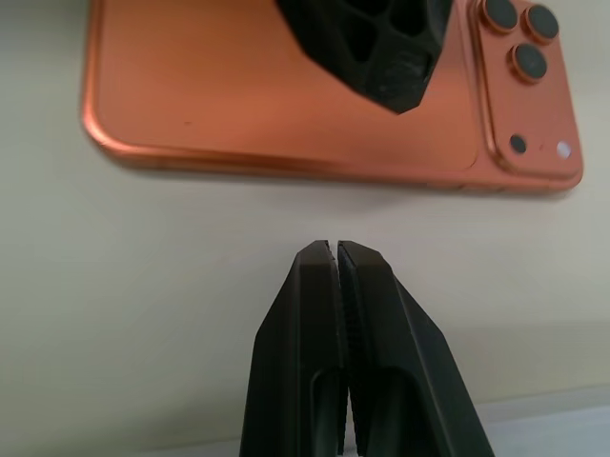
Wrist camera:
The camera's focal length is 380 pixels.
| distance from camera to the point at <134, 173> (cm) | 9.7 |
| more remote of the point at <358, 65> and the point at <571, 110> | point at <571, 110> |
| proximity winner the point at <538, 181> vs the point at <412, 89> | point at <412, 89> |
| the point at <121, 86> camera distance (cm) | 9.6 |
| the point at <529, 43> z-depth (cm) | 14.6 |
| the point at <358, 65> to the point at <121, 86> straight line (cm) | 6.3 |
